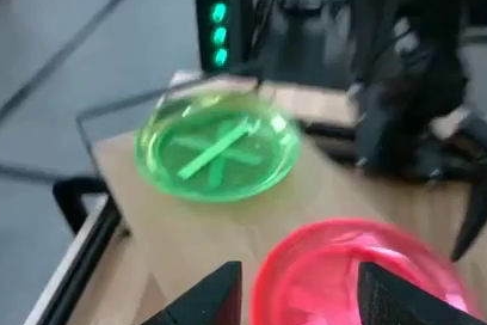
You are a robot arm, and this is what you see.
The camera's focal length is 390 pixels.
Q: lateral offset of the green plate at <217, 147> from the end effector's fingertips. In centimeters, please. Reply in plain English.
The side-to-side move that centers the gripper on the green plate at <217, 147> is 6.2 cm to the left.
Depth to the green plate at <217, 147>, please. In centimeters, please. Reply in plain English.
From where the picture was taken, the green plate at <217, 147> is about 37.3 cm away.
